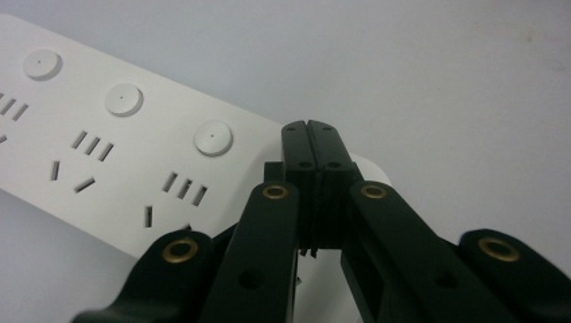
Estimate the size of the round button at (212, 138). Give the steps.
Real span ~ 1.5 cm
Endpoints: (194, 138), (232, 138)
Span in the image = 232 - 194 = 38 px
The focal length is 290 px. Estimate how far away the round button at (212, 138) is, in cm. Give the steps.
Depth = focal length * real span / span in the image = 290 * 1.5 / 38 = 11.4 cm
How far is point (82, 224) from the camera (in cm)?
10.5
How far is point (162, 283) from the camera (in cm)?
5.2
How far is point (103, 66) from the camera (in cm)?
12.8
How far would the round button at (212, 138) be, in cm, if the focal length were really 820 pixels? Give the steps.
Depth = focal length * real span / span in the image = 820 * 1.5 / 38 = 32.4 cm
